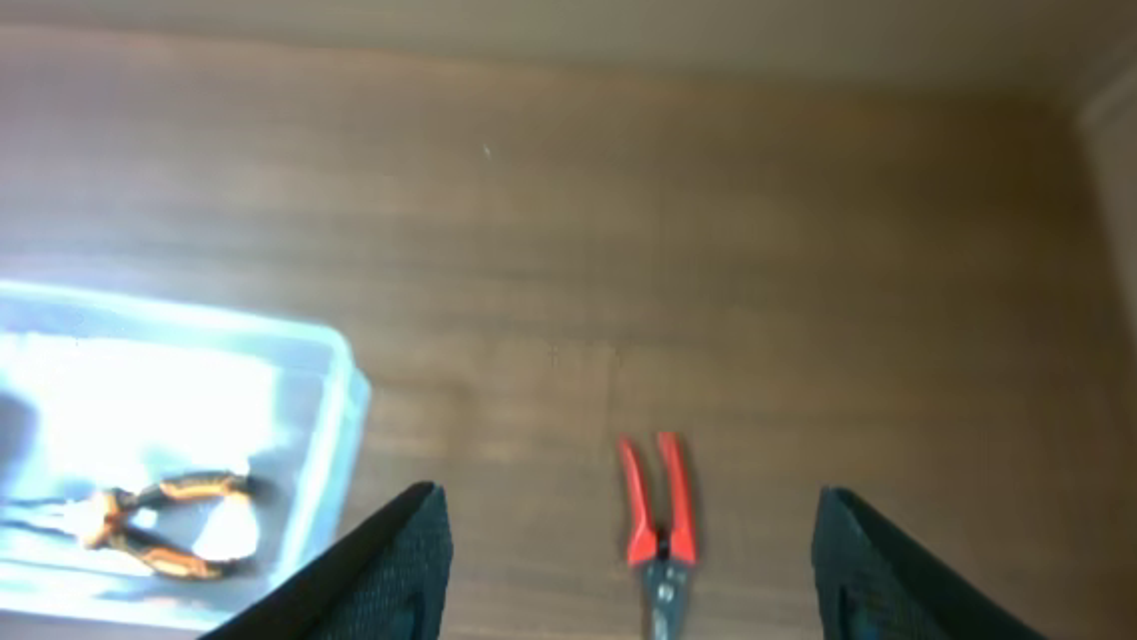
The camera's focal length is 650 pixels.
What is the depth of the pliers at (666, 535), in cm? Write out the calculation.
True size ~ 4.8 cm
Edge pixels: (631, 537), (695, 534)
Apparent size = sqrt((695 - 631)**2 + (537 - 534)**2) = 64 px
Distance = focal length * true size / apparent size = 650 * 4.8 / 64 = 48.8 cm
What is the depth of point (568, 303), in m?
0.558
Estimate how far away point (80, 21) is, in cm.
61.1
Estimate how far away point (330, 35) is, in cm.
62.3
